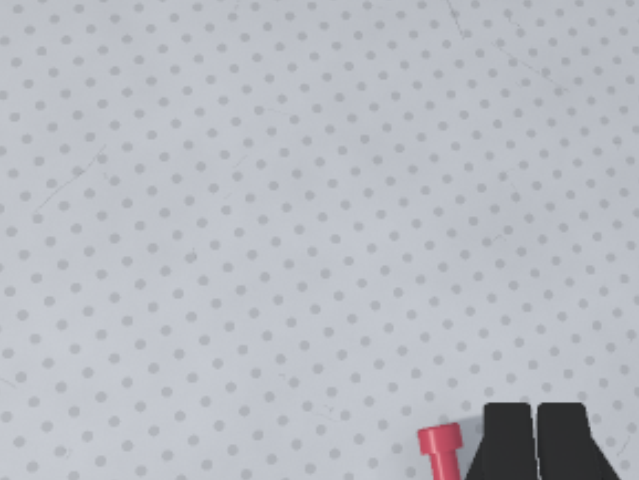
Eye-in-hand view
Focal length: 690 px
**Measure how far point (111, 439) and the bolt at (443, 465) are from each other.**
Approx. 11.7 cm.

**depth from camera for the bolt at (443, 465)**
Approx. 23.1 cm.

**What distance is point (500, 288) from the camera at?**
Approx. 25.9 cm.

**Determine whether point (111, 439) is positioned at a distance of less than 60 cm from the camera. (yes/no)**
Yes.

**From the camera, how far is point (527, 160)?**
Approx. 27.3 cm.

**How far is point (527, 160) away from point (27, 191)?**
Approx. 18.9 cm.

**Point (392, 138) is how far from the camera?**
Approx. 28.1 cm.

